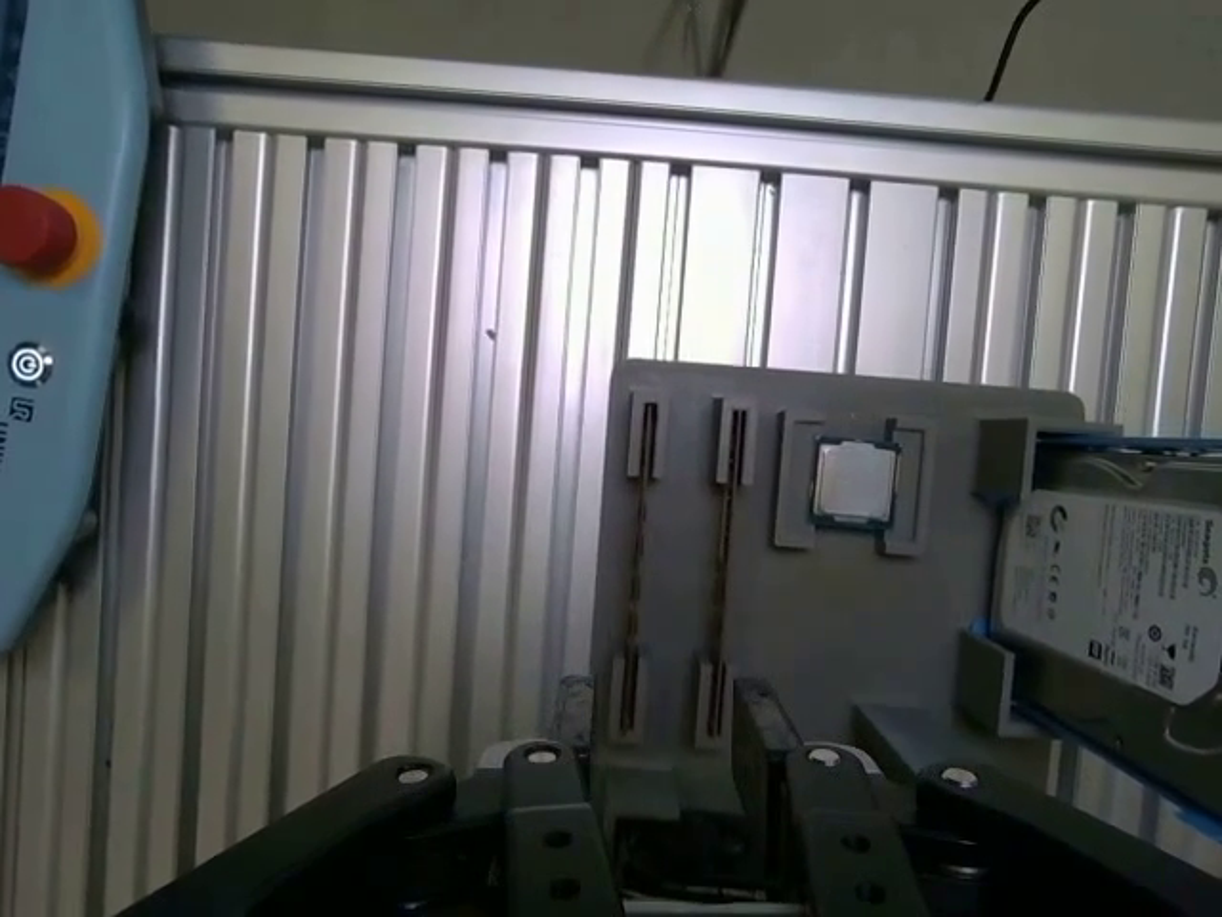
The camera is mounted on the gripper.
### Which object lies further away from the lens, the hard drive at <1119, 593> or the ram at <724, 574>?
the ram

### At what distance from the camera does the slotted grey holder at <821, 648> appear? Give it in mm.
roughly 327 mm

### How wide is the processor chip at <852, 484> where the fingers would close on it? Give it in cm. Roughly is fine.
roughly 3 cm

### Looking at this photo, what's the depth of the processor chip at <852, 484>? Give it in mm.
roughly 313 mm

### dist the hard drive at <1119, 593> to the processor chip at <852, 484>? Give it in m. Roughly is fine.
roughly 0.10 m

